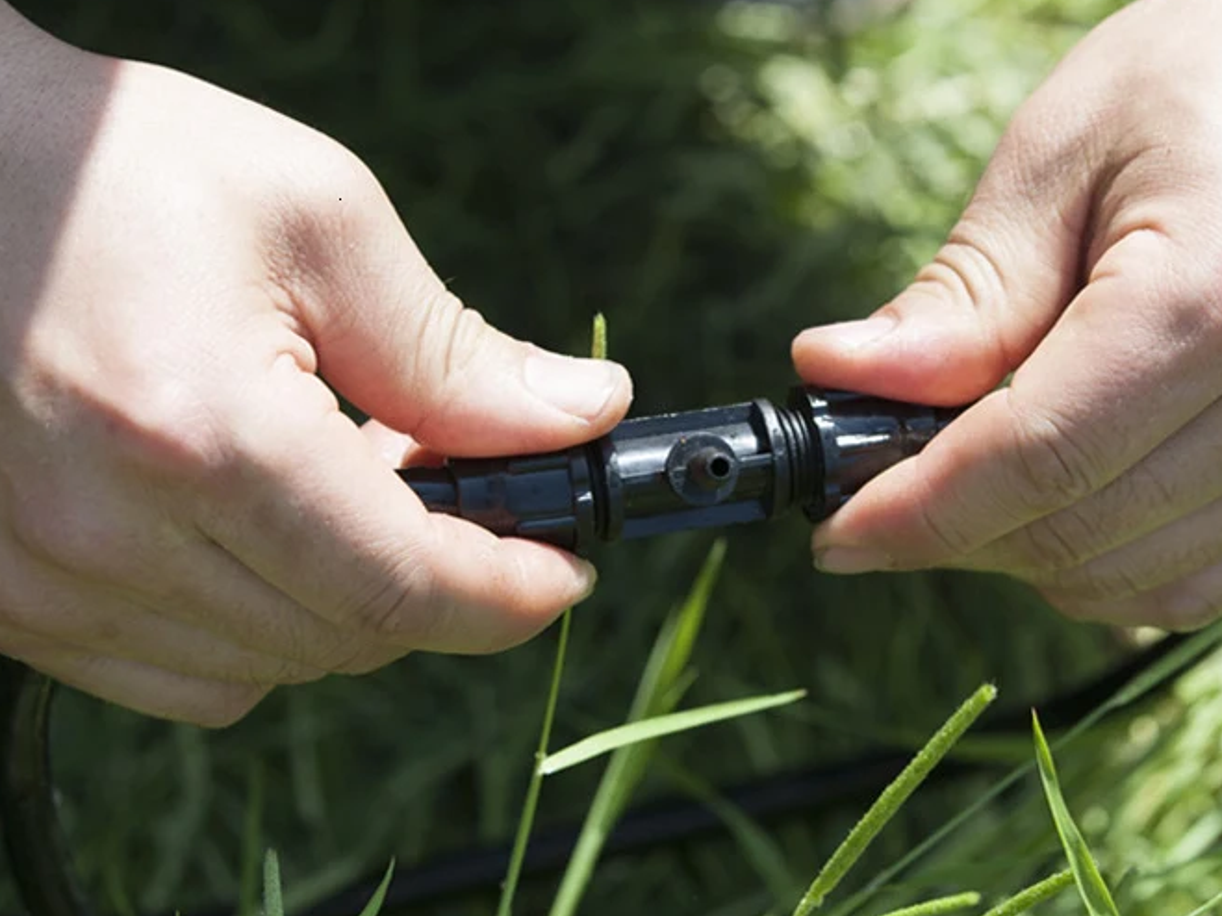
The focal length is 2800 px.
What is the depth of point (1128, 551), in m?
0.494
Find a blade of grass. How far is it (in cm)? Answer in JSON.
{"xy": [1091, 883], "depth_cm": 45.1}
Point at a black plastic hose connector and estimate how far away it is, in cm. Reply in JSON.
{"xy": [687, 470], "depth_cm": 46.2}
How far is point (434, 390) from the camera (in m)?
0.461
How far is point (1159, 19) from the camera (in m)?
0.486
